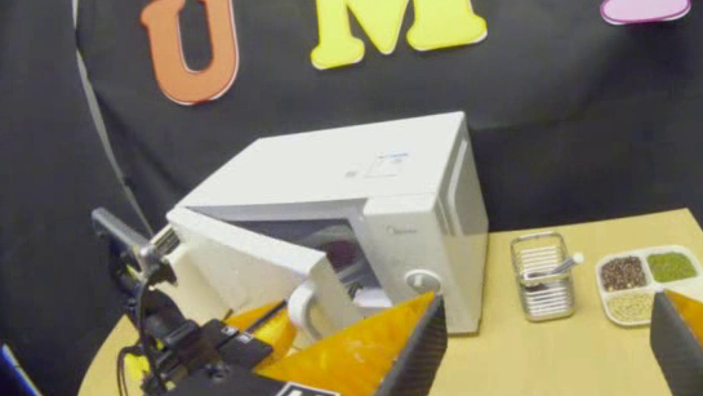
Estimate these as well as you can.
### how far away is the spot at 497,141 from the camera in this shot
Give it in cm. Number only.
73.8

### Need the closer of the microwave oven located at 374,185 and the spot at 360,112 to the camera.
microwave oven located at 374,185

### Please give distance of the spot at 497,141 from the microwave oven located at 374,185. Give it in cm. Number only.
37.4

